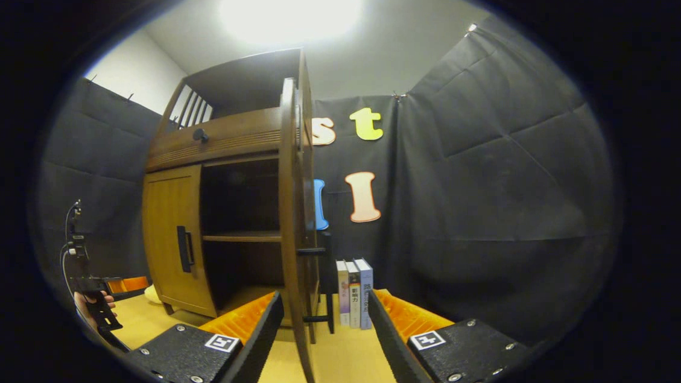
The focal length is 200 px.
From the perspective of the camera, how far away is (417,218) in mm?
846

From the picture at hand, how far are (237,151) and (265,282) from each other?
632mm

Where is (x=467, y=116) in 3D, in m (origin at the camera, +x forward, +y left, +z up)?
(0.603, -0.517, 0.353)

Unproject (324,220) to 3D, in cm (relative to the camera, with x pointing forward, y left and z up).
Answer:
(104.5, 8.5, -18.0)

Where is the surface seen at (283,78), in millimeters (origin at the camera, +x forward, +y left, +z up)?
(718, 242, 592)

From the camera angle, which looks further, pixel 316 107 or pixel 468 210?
pixel 316 107

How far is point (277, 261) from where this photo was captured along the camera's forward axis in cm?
72.3

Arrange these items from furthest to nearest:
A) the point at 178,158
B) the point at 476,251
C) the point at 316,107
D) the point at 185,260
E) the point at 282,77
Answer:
1. the point at 316,107
2. the point at 282,77
3. the point at 476,251
4. the point at 178,158
5. the point at 185,260

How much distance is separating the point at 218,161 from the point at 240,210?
36.6 cm

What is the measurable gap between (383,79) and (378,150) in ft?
2.49

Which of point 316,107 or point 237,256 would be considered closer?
point 237,256

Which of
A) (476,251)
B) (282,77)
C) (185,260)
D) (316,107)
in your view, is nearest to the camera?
(185,260)

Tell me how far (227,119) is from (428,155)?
2.738 ft

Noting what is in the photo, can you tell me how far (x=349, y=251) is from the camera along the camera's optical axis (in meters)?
1.01

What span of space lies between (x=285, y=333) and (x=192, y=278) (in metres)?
0.33

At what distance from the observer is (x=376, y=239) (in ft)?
3.34

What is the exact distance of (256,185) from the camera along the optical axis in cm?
75.2

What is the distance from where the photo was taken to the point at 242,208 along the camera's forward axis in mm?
731

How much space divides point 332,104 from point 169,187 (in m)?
1.17

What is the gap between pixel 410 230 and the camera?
0.90 meters

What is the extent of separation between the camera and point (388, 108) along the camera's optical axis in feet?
3.88

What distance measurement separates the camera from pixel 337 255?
3.309ft
